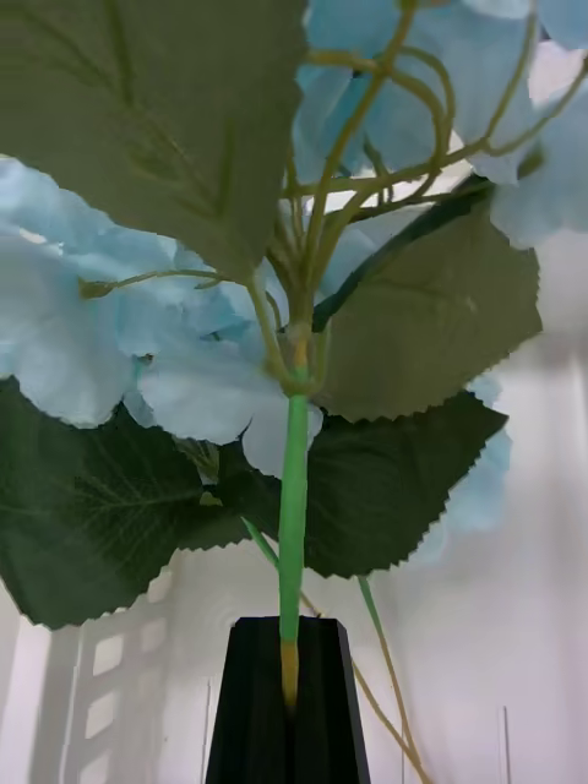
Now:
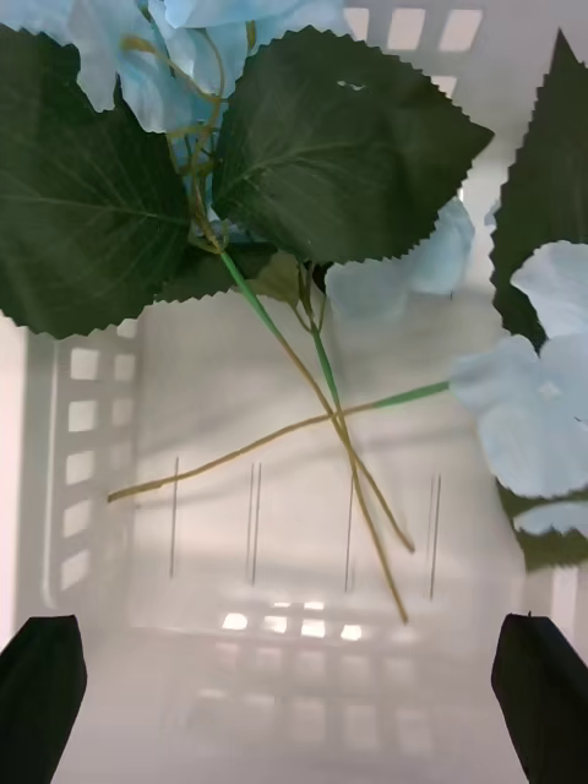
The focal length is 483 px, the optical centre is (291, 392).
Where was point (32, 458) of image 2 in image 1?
[49, 719]
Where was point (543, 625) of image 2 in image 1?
on the gripper
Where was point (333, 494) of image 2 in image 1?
[383, 738]
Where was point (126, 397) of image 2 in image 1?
[159, 617]
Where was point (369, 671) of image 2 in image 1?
out of view
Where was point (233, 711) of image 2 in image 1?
out of view
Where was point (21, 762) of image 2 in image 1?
on the gripper
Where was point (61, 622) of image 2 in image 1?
on the gripper
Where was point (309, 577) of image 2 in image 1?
out of view
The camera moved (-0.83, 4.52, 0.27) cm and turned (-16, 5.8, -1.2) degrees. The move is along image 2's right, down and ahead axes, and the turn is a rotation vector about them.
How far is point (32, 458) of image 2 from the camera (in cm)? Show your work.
In image 1: (49, 719)
Lens distortion: too large to triangulate
Estimated depth ≈ 20.9 cm
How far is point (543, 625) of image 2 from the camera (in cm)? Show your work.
In image 1: it moves with the camera, so can't triangulate
Estimated depth ≈ 9.2 cm
